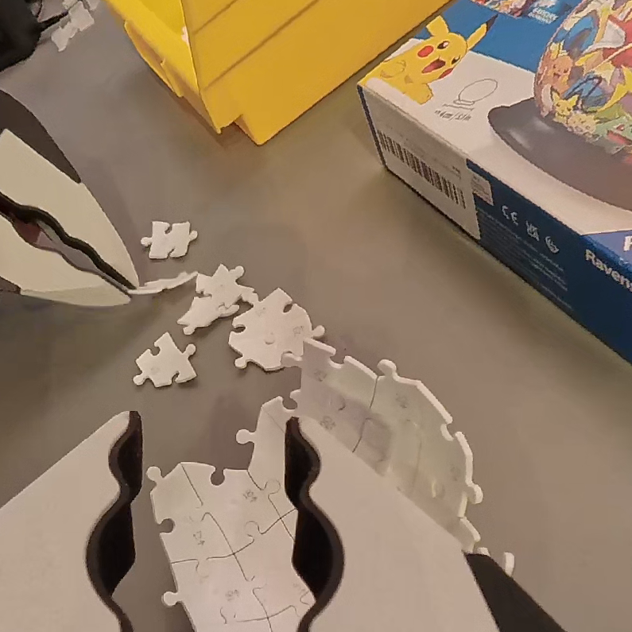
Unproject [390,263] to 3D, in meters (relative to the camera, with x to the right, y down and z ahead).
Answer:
(0.032, -0.019, 0.323)

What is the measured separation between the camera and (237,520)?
0.757 feet

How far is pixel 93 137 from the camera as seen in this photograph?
51.2 centimetres

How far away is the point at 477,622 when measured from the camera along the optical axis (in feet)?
0.26

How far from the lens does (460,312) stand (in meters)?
0.29

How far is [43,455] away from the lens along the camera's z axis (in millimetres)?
321

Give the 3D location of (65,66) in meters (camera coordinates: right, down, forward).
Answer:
(-0.224, -0.208, 0.609)

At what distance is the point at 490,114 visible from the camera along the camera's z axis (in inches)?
11.19

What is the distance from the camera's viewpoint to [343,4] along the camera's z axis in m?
0.39

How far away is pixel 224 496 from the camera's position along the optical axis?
0.763 feet

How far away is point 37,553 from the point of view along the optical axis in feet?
0.27
